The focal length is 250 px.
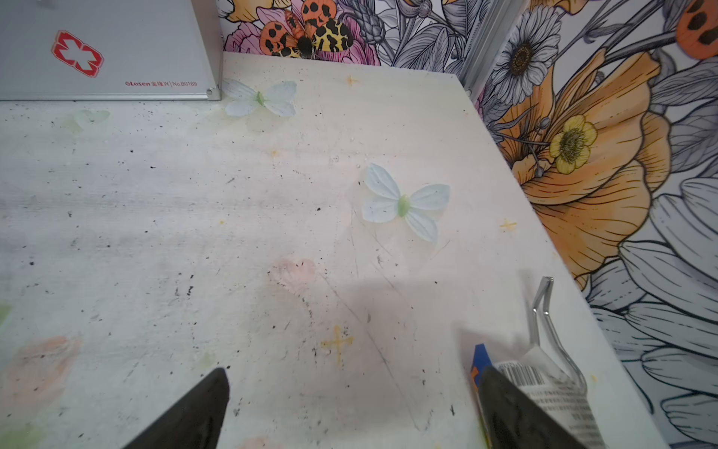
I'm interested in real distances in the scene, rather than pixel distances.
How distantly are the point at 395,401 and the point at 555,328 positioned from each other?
0.168 m

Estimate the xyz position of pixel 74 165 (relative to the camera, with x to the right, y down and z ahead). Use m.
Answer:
(-0.280, -0.065, 0.253)

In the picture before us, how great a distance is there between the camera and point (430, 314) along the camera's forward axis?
8.95 inches

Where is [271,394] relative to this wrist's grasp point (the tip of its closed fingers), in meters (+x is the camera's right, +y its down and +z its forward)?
(-0.058, 0.056, 0.085)

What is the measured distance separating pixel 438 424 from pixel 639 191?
0.994 ft

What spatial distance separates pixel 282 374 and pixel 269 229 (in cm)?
12.2

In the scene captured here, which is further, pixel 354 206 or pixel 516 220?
pixel 516 220

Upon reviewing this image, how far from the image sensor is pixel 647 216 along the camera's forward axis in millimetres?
255

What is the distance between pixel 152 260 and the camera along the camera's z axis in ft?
0.711

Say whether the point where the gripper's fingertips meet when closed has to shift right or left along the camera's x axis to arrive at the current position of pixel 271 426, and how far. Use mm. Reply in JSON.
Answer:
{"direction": "left", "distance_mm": 55}

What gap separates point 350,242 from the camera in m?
0.254

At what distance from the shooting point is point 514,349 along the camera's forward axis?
0.221m

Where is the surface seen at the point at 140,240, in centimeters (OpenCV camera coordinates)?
(-18.9, 0.5, 22.4)

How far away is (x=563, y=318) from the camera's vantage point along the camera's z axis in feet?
0.791

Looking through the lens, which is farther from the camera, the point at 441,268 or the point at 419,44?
the point at 419,44

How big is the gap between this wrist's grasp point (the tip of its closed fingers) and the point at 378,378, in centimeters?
11.5

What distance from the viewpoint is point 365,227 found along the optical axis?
266mm

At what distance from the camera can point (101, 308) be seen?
192 mm

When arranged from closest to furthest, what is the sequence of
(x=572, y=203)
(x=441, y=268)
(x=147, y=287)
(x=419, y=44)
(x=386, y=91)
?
(x=147, y=287), (x=441, y=268), (x=572, y=203), (x=386, y=91), (x=419, y=44)

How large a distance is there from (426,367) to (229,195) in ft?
0.788

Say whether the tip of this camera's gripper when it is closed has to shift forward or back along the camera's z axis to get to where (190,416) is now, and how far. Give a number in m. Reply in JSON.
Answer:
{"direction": "back", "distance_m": 0.023}

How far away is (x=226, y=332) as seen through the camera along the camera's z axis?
0.645 feet

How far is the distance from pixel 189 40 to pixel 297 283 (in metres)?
0.277

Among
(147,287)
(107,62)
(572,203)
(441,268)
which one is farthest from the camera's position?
(572,203)

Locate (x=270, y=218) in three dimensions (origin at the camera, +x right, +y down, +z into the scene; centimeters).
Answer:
(-8.2, -1.5, 25.5)

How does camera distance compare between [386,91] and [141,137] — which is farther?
[386,91]

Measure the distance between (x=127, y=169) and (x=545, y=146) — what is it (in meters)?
0.527
